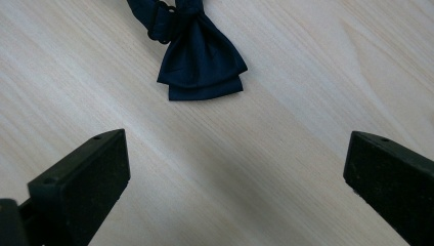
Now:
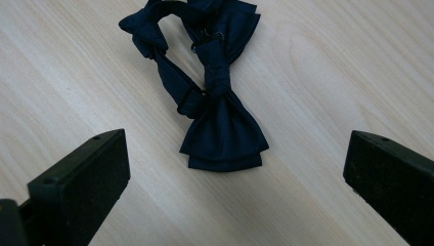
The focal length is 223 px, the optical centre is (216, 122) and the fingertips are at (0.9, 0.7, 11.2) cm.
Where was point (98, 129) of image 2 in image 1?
[76, 71]
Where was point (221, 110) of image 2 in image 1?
[195, 34]
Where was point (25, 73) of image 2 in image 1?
out of view
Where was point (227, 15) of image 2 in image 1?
out of view
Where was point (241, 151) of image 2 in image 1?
[219, 75]
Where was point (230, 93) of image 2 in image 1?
[202, 15]
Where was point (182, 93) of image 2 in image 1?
[149, 14]
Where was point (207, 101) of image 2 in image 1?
[178, 21]
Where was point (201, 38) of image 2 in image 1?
out of view
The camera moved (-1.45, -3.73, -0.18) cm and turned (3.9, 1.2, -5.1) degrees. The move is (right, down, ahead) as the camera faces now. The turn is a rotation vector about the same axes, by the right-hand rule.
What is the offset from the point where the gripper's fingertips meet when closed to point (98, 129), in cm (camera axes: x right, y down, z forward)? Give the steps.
In image 1: (76, 71)
Lens distortion: small
Corrected for the turn = (76, 71) rotated by (-3.9, -1.2, 5.1) degrees = (76, 74)
Shift in y = 74 − 129 = -55 px
Pixels from centre = 74 − 122 = -48 px
Depth = (focal length × move down − pixels from centre × move ahead) ÷ shift = (223 × (-3.73) − (-48) × (-0.18)) ÷ (-55) = (-831.79 − 8.64) ÷ (-55) = -840.43 ÷ (-55) = 15.3 cm
Right of the camera = (x − centre x) × depth ÷ focal length = (98 − 216) × 15.3 ÷ 223 = -8.1 cm
Down from the camera = (y − centre y) × depth ÷ focal length = (129 − 122) × 15.3 ÷ 223 = 0.5 cm
From the fingertips = (right, down, depth) − fingertips = (-8.1, 0.5, 15.3) − (0.9, 0.7, 11.2) = (-9.0, -0.2, 4.1) cm
Is that point where the fingertips would close? no
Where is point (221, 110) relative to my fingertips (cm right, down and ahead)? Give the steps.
In image 1: (195, 34)
Lens distortion: small
Corrected for the turn = (195, 34) rotated by (-3.9, -1.2, 5.1) degrees = (198, 49)
Shift in y = 49 − 110 = -61 px
Pixels from centre = 49 − 122 = -73 px
Depth = (focal length × move down − pixels from centre × move ahead) ÷ shift = (223 × (-3.73) − (-73) × (-0.18)) ÷ (-61) = (-831.79 − 13.14) ÷ (-61) = -844.93 ÷ (-61) = 13.9 cm
Right of the camera = (x − centre x) × depth ÷ focal length = (221 − 216) × 13.9 ÷ 223 = 0.3 cm
Down from the camera = (y − centre y) × depth ÷ focal length = (110 − 122) × 13.9 ÷ 223 = -0.7 cm
From the fingertips = (right, down, depth) − fingertips = (0.3, -0.7, 13.9) − (0.9, 0.7, 11.2) = (-0.6, -1.4, 2.7) cm
Is that point where the fingertips would close? no
